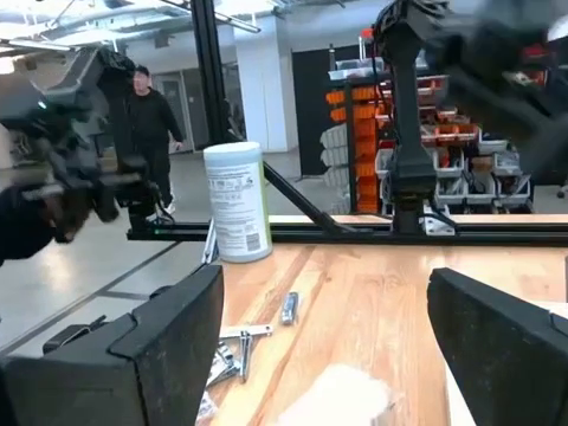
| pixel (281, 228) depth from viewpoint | 0.871 m |
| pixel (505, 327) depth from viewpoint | 0.070 m |
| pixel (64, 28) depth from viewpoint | 5.548 m |
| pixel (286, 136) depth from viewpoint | 5.840 m |
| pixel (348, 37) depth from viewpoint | 5.360 m |
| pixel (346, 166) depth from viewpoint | 3.231 m |
